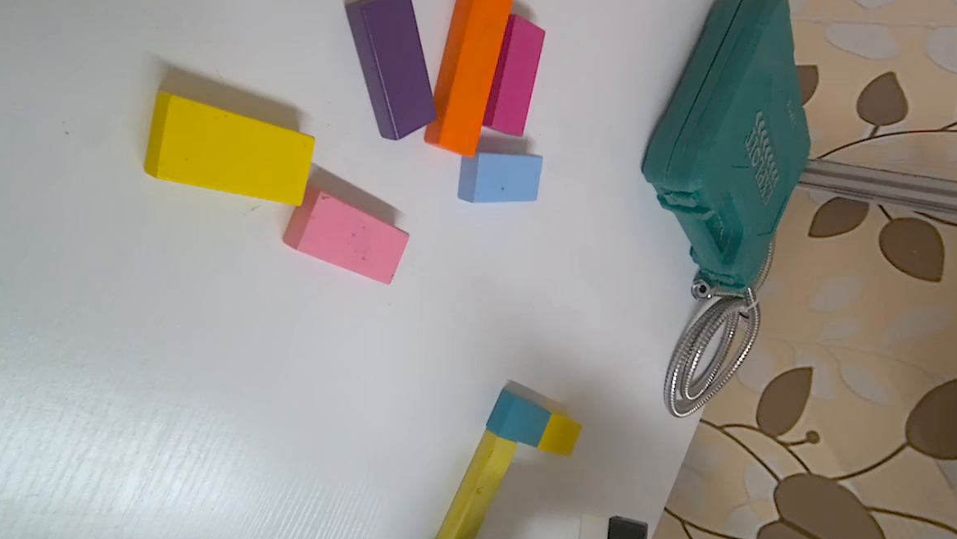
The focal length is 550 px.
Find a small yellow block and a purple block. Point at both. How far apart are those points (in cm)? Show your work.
Small yellow block: at (211, 148), depth ≈ 21.2 cm
Purple block: at (386, 34), depth ≈ 25.5 cm
Difference across the image ≈ 8.3 cm
Depth difference = 25.5 - 21.2 = 4.3 cm
Distance = sqrt(difference across the image^2 + depth difference^2) = sqrt(8.3^2 + 4.3^2) = 9.3 cm
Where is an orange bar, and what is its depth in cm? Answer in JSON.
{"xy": [484, 4], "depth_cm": 29.0}
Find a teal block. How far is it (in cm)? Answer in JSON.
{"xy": [517, 421], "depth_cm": 41.6}
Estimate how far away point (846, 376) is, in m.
0.751
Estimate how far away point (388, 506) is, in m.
0.360
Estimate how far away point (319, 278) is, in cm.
27.8
